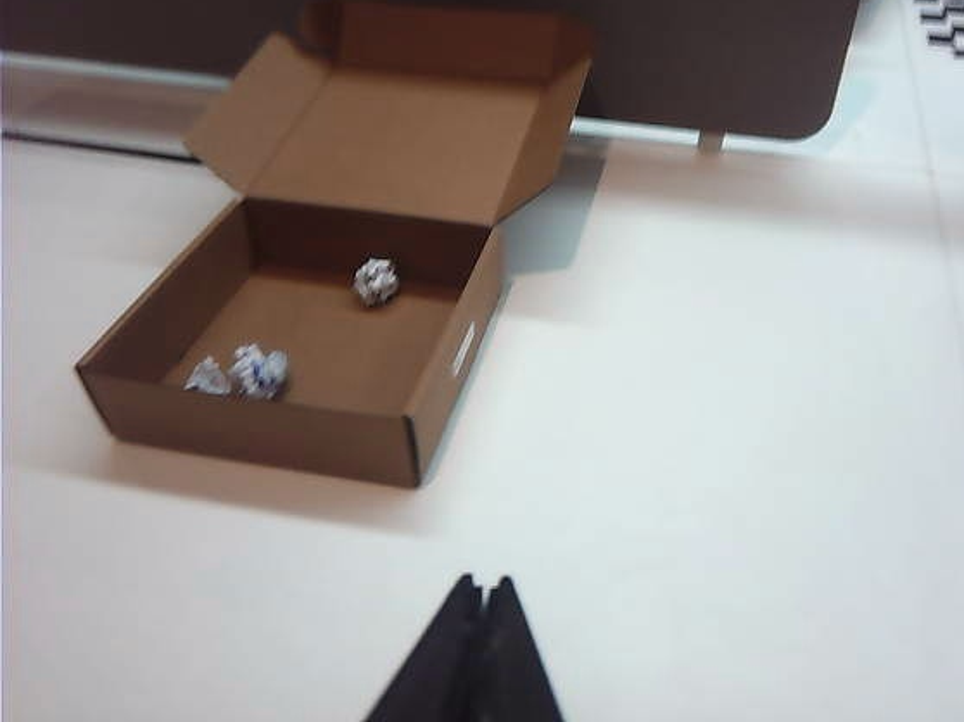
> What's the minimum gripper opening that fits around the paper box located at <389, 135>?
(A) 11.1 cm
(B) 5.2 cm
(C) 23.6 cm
C
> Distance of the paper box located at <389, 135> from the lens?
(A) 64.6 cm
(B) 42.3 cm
A
